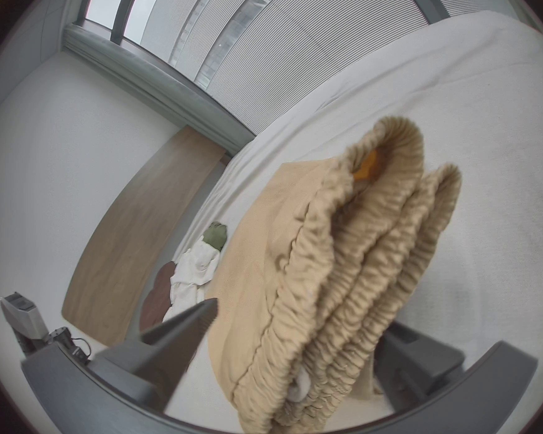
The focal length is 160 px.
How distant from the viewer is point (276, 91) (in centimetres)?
85.1

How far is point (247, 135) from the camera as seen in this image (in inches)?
42.83

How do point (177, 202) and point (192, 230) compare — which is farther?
point (177, 202)

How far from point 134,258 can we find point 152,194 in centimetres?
38.2

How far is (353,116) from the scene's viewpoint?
0.231 meters

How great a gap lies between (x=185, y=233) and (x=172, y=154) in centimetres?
54.4

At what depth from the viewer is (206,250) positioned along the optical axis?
1.130 ft

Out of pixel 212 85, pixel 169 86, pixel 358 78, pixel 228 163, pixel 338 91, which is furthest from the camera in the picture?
pixel 228 163

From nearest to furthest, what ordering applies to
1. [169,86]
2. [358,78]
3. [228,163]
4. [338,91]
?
[358,78] → [338,91] → [169,86] → [228,163]

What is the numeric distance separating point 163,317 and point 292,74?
1224 mm

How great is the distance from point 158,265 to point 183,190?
47.8cm

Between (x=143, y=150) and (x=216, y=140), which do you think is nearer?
(x=143, y=150)

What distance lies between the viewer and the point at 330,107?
12.91 inches

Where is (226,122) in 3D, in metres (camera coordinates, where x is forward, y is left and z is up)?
(1.014, 0.317, 0.661)

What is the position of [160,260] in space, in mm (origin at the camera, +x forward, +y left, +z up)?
(803, 637, -243)

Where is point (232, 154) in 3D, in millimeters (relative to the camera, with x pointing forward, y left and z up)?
(1240, 316, 498)

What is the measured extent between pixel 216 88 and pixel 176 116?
1.190ft

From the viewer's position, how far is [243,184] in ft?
1.547

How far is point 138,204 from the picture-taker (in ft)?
2.552

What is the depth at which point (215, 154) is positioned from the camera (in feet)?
3.800

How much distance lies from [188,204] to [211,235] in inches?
28.11

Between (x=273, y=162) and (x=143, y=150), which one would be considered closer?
(x=273, y=162)

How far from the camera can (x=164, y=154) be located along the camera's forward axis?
0.930m
